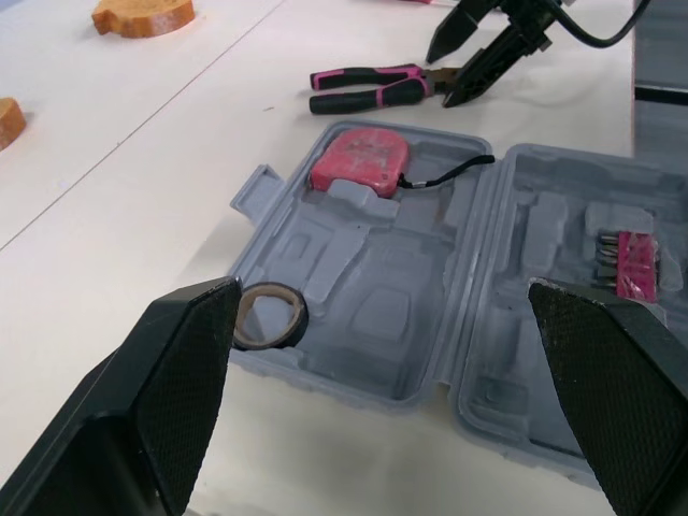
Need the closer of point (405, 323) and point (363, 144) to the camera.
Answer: point (405, 323)
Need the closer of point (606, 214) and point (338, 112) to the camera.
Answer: point (606, 214)
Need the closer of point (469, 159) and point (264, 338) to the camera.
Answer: point (264, 338)
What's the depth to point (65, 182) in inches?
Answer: 13.4 inches
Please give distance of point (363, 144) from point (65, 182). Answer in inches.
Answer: 9.6 inches
